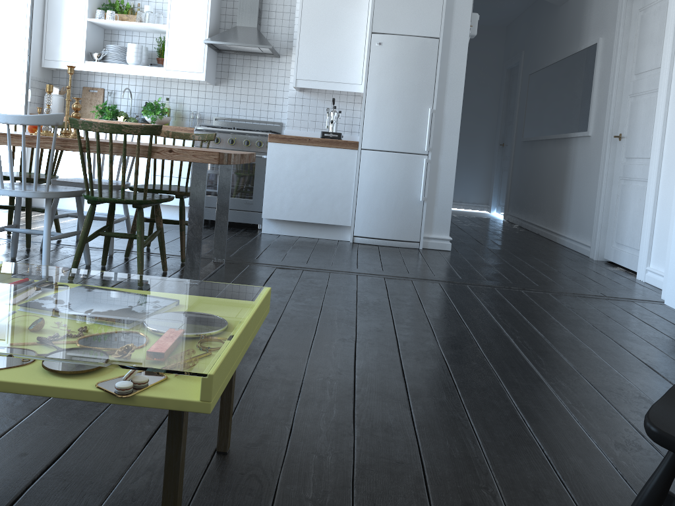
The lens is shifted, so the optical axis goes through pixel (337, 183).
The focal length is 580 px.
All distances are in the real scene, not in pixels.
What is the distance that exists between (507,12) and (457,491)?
844cm

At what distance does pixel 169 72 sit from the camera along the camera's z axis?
549cm

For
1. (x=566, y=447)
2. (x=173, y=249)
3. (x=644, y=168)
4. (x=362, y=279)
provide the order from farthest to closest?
(x=644, y=168)
(x=173, y=249)
(x=362, y=279)
(x=566, y=447)

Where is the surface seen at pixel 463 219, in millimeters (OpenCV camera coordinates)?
(1756, 493, 8118)

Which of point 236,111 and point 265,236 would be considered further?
point 236,111

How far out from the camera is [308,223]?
16.8 feet

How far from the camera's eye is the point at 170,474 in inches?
39.4

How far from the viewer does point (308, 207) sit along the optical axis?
504 centimetres

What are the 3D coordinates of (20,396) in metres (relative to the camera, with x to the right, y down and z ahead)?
(-0.90, 0.60, 1.65)

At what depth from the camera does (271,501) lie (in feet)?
4.12

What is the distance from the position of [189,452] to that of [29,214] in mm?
2748

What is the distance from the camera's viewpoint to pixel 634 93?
16.3ft

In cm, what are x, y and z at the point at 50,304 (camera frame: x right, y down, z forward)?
(-334, 140, 675)

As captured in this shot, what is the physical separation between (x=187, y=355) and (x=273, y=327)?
253 inches

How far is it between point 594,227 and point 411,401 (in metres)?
4.10

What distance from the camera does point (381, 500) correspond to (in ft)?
4.26

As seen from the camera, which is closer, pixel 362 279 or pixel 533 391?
pixel 533 391

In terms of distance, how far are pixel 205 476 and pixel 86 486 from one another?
0.25 meters

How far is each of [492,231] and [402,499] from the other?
19.0ft

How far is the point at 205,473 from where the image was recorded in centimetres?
134

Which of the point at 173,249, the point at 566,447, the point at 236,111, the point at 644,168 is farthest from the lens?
the point at 236,111

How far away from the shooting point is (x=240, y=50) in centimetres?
573

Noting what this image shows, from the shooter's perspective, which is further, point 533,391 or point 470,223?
point 470,223
